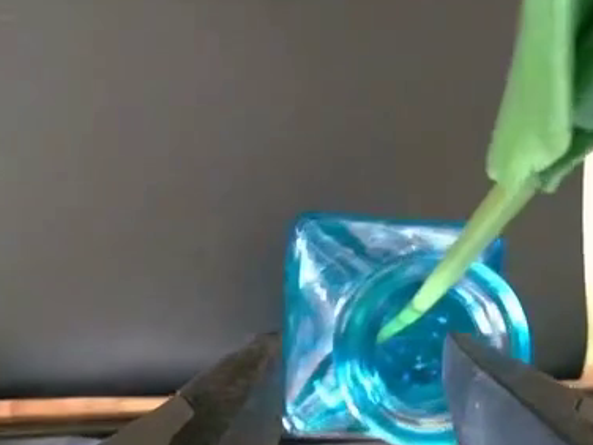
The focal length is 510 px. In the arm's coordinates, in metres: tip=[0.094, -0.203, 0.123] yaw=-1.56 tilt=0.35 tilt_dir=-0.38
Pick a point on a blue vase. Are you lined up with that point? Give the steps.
Blue vase: pixel (363, 387)
Spot straight below the gripper: (358, 346)
Offset right in the picture ~ 0.001 m
Offset up in the picture ~ -0.009 m
Picture right, in the arm's axes = (cos(yaw), sin(yaw)) = (cos(-1.56), sin(-1.56)) = (0.011, -1.000)
Picture up, in the arm's axes = (-sin(yaw), cos(yaw)) = (1.000, 0.011)
Move = offset right * picture right + offset up * picture up = 0.001 * (0.011, -1.000) + (-0.009) * (1.000, 0.011) = (-0.009, -0.001) m
Goal = tip + move = (0.094, -0.203) + (-0.009, -0.001) = (0.085, -0.204) m
Length of the move = sqrt((-0.009)**2 + (-0.001)**2) = 0.009 m
Lined up (within 0.02 m)? 0.009 < 0.02, so yes
